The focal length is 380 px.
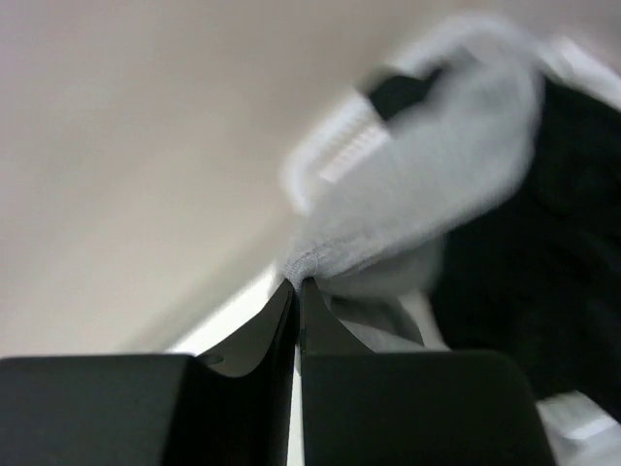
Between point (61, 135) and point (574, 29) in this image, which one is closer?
point (574, 29)

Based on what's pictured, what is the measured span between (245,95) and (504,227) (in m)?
0.25

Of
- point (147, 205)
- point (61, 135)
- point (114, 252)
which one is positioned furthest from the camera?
point (114, 252)

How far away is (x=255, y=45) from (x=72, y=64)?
0.14m

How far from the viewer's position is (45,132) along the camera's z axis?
308mm

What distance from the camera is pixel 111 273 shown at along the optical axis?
459mm

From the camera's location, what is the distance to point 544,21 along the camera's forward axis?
0.31m

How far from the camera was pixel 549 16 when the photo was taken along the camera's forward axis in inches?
11.86

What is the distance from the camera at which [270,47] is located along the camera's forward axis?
0.33 m

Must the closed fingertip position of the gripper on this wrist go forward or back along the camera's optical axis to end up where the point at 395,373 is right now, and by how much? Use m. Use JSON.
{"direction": "back", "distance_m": 0.117}

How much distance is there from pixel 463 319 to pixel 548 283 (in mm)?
66

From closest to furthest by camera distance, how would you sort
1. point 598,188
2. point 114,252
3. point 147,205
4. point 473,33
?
point 598,188 < point 473,33 < point 147,205 < point 114,252

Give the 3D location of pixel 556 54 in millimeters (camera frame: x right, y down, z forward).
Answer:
(194, -145, 300)

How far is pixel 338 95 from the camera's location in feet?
1.31

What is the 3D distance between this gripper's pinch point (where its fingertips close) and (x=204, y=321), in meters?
0.45

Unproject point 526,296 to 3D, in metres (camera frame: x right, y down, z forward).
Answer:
(0.148, 0.042, 0.262)

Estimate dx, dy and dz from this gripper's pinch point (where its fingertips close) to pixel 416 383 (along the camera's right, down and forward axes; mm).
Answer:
(14, -7, -117)

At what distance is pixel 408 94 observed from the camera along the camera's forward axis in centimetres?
36.9

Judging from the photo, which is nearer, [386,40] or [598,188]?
[598,188]

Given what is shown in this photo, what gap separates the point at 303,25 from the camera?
0.33 metres

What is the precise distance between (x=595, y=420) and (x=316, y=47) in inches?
13.74

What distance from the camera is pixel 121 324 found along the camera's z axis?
541mm

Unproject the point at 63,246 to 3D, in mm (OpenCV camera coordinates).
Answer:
(-264, 10, 401)

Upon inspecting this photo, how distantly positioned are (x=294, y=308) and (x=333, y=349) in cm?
3.6

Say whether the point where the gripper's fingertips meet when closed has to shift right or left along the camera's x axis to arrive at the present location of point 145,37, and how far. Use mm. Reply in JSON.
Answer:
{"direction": "left", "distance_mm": 121}

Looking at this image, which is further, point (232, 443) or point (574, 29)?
point (574, 29)

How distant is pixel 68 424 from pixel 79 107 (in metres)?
0.34
